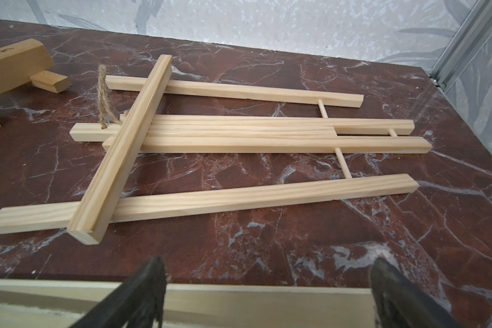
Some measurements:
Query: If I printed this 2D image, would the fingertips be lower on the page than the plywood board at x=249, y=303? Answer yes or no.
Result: no
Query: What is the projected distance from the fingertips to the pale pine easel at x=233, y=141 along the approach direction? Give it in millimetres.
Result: 133 mm
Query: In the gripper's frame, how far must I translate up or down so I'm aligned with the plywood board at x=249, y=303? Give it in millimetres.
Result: down 59 mm
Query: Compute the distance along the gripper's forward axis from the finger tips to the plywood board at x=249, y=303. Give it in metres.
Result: 0.017 m
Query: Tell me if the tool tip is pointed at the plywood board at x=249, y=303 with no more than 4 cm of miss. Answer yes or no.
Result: no
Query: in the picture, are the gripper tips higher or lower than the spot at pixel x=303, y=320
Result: higher
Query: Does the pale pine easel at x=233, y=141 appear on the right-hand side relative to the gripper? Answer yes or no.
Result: no
